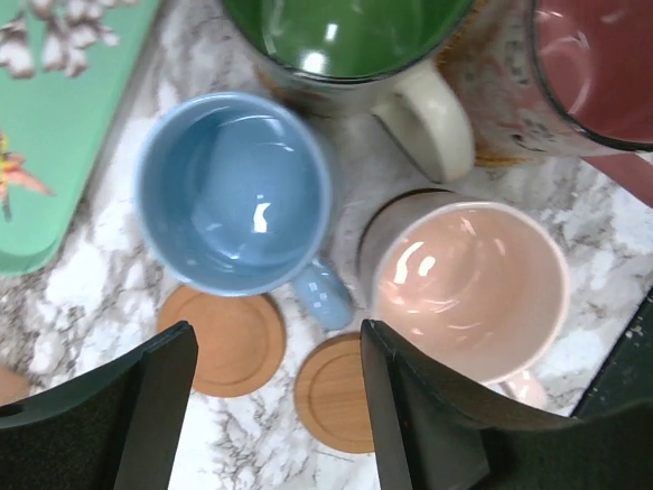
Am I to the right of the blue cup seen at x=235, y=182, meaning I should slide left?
yes
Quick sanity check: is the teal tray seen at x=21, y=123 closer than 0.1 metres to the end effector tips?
no
